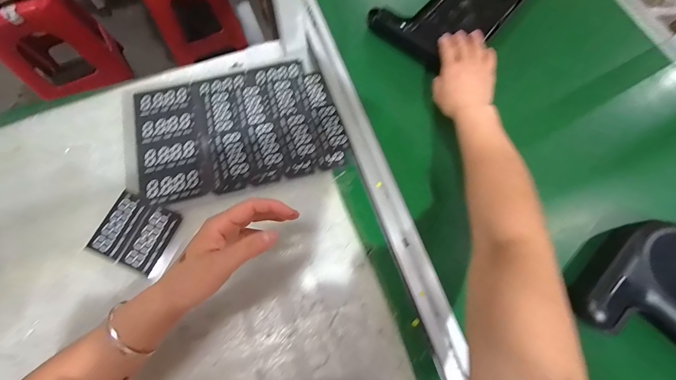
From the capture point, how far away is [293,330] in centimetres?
37.5

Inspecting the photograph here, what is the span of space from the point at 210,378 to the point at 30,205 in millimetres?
369

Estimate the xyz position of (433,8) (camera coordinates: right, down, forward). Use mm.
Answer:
(188, -355, 572)

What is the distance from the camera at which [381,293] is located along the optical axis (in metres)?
0.397

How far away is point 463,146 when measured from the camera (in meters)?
0.379

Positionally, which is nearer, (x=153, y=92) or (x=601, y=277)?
(x=601, y=277)

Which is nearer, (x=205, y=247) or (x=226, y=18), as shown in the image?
(x=205, y=247)

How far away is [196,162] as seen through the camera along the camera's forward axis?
1.456 ft

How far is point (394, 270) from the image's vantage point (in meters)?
0.414

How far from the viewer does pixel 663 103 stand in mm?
545

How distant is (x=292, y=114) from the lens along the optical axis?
0.479 m

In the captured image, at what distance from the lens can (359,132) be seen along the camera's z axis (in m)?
0.476

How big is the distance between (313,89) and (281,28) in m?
0.111

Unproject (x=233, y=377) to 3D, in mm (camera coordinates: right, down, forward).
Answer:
(-126, 226, 352)

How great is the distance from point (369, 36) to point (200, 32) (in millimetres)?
1109

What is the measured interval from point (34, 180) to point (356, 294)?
1.656 ft

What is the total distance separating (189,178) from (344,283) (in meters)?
0.274

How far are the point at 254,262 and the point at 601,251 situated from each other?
487 millimetres

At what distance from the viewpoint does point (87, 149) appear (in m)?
0.453

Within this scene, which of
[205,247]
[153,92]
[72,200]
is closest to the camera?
[205,247]

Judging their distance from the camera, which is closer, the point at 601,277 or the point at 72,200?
the point at 601,277

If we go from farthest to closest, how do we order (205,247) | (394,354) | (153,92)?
(153,92), (394,354), (205,247)

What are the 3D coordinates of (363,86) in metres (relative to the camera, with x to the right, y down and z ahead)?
(0.049, -0.197, 0.558)
